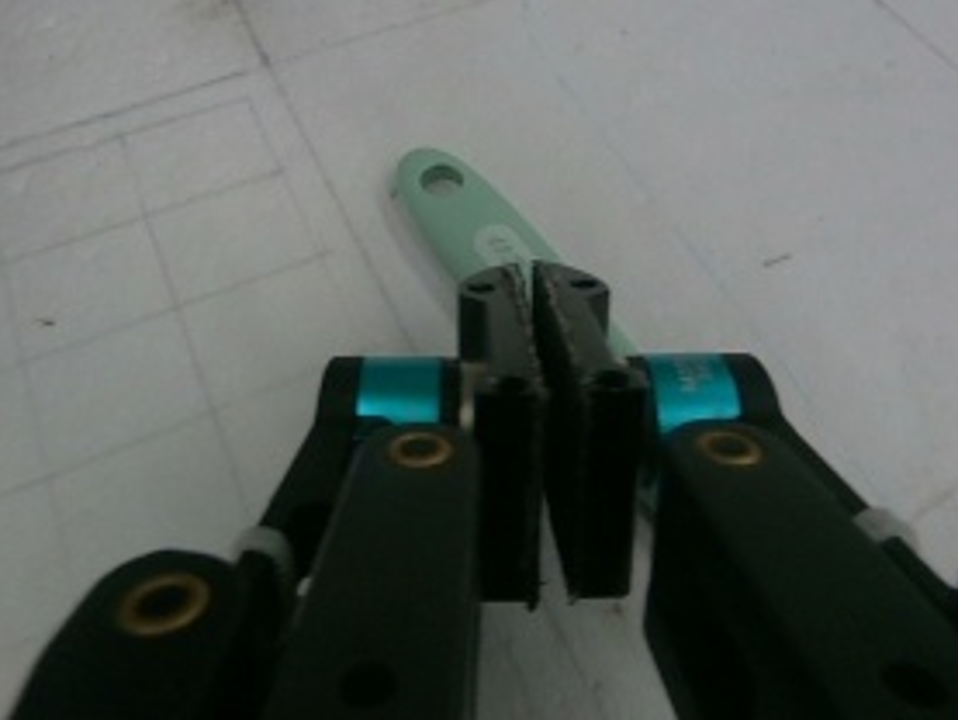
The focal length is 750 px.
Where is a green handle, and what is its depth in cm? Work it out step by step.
Pixel: (479, 230)
Edge pixels: (435, 252), (499, 193)
Apparent span = sqrt((499 - 435)^2 + (252 - 193)^2) = 87 px
Real span: about 1.5 cm
Depth = focal length * real span / apparent span = 750 * 1.5 / 87 = 12.9 cm
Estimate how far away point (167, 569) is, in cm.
5.4
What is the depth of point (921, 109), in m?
0.145
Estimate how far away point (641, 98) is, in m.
0.144
